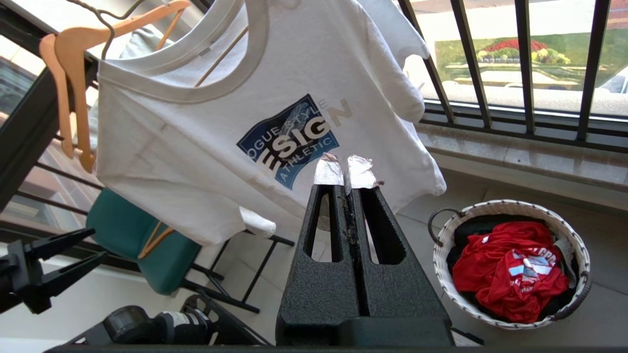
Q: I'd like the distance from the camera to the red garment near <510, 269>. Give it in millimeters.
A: 841mm
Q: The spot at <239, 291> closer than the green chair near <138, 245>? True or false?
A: false
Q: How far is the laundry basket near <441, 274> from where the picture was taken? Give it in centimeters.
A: 97.0cm
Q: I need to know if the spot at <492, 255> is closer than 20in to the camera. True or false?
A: false
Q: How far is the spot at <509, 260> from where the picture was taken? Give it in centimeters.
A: 85.5cm
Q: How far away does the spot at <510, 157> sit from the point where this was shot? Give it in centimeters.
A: 102.8cm
